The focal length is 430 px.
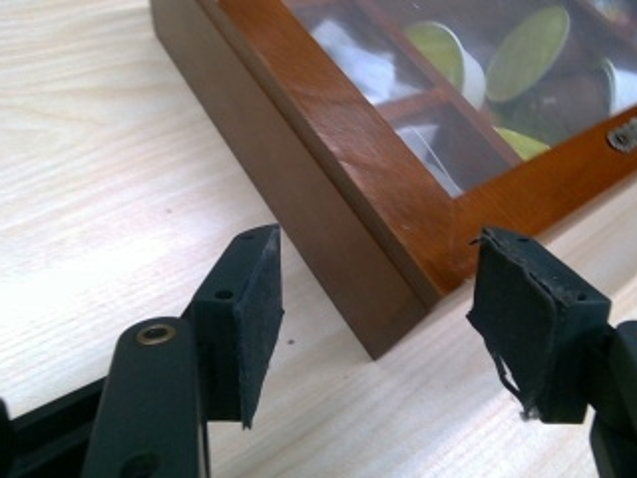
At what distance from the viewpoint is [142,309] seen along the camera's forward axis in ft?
0.49

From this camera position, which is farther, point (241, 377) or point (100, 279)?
point (100, 279)

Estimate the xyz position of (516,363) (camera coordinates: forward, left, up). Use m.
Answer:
(0.082, -0.039, -0.024)

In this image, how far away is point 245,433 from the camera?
136mm

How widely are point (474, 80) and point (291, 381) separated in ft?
0.46

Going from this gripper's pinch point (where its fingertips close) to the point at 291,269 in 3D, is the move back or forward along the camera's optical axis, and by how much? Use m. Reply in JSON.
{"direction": "forward", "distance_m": 0.056}

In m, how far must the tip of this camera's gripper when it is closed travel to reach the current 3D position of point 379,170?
0.03

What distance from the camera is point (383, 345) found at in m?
0.14

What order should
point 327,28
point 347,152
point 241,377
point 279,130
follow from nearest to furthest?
point 241,377 < point 347,152 < point 279,130 < point 327,28

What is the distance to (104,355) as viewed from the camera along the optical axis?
0.14 meters

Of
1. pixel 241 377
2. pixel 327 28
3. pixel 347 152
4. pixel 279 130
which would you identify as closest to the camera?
pixel 241 377

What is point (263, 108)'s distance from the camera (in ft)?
0.49

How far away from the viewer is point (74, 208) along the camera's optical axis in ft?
0.54

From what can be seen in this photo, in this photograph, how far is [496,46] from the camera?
194 millimetres

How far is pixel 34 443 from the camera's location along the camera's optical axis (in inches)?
2.51

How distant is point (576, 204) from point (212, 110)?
0.493 ft

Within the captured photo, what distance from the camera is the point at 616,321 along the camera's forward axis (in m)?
0.18

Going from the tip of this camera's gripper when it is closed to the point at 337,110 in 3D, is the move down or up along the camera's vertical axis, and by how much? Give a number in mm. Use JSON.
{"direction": "up", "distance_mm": 47}

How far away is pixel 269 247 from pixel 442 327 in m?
0.10

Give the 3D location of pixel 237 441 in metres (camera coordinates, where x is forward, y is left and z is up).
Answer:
(0.135, 0.025, -0.063)

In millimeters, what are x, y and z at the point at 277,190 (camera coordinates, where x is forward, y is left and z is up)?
(167, 15, 19)

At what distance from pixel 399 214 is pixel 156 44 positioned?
0.17 metres

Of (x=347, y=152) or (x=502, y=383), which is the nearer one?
(x=347, y=152)

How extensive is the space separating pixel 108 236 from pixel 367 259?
97 millimetres

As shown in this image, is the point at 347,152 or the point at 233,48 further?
the point at 233,48

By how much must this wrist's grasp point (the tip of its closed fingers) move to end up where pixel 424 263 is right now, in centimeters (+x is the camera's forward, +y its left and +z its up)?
(0.1, -1.2, 0.1)

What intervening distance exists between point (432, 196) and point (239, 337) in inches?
2.94
